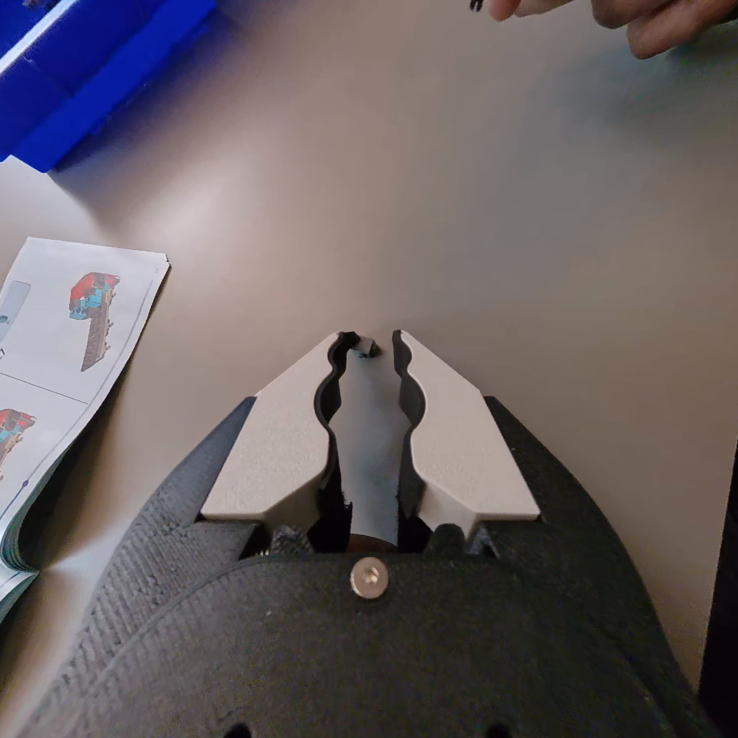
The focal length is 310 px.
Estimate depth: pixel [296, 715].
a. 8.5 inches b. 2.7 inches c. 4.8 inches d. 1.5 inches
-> d. 1.5 inches
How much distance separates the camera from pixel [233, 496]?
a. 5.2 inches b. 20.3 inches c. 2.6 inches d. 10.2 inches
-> c. 2.6 inches
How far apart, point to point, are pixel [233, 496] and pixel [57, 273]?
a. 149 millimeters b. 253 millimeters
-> b. 253 millimeters
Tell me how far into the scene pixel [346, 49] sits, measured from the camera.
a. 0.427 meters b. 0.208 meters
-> b. 0.208 meters
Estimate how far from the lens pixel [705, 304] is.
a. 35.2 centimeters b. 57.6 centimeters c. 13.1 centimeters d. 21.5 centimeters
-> c. 13.1 centimeters
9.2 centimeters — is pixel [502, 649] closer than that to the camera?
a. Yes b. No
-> a. Yes
